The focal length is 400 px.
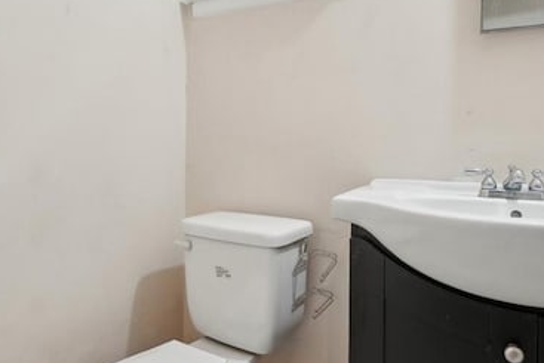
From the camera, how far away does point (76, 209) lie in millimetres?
1184

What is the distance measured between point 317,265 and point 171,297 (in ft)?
1.92

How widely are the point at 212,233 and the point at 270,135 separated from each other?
1.20ft

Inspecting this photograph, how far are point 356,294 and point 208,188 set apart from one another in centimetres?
80

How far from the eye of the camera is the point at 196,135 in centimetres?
147

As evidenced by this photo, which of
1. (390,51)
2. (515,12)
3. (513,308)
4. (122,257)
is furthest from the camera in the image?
(122,257)

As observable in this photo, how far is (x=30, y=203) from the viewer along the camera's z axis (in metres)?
1.08

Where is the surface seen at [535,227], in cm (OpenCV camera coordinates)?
(36, 6, 54)

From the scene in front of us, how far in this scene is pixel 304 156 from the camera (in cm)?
123

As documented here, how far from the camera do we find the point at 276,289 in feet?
3.57

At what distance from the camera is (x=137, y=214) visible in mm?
1347

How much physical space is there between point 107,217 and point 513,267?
42.9 inches

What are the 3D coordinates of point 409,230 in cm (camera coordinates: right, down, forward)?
(23, 8, 66)

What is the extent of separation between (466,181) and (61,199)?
108cm

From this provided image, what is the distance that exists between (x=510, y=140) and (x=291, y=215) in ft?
2.11

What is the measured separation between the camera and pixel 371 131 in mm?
1112

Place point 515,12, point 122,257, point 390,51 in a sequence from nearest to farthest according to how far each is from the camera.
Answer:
point 515,12 → point 390,51 → point 122,257

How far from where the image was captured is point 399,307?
0.73 meters

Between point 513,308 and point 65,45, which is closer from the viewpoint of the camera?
point 513,308

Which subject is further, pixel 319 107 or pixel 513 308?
pixel 319 107

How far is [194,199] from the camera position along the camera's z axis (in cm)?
150

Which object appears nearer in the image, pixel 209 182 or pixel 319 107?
pixel 319 107

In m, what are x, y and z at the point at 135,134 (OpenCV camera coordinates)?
(-0.44, -0.16, 1.32)
